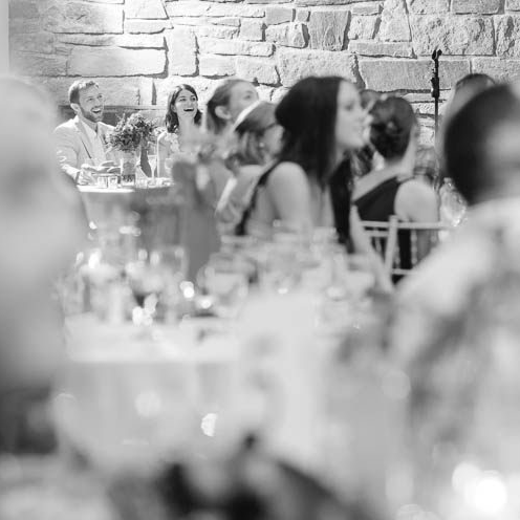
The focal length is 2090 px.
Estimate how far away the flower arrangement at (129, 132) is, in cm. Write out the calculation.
Edges: (141, 113), (121, 151)
Actual size ≈ 22.4 cm
Size in the image = √((141 − 121)² + (151 − 113)²) = 43 px
Distance = focal length × actual size / size in the image = 2090 × 22.4 / 43 = 1088.7 cm
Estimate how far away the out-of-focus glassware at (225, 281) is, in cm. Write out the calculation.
Edges: (225, 252), (225, 317)
Actual size ≈ 12.0 cm
Size in the image = 317 − 252 = 65 px
Distance = focal length × actual size / size in the image = 2090 × 12.0 / 65 = 385.8 cm
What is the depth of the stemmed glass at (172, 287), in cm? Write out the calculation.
Edges: (167, 245), (173, 323)
Actual size ≈ 15.7 cm
Size in the image = √((173 − 167)² + (323 − 245)²) = 78 px
Distance = focal length × actual size / size in the image = 2090 × 15.7 / 78 = 420.7 cm
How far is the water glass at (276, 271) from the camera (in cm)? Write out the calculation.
Edges: (278, 242), (278, 293)
Actual size ≈ 9.4 cm
Size in the image = 293 − 242 = 51 px
Distance = focal length × actual size / size in the image = 2090 × 9.4 / 51 = 385.2 cm
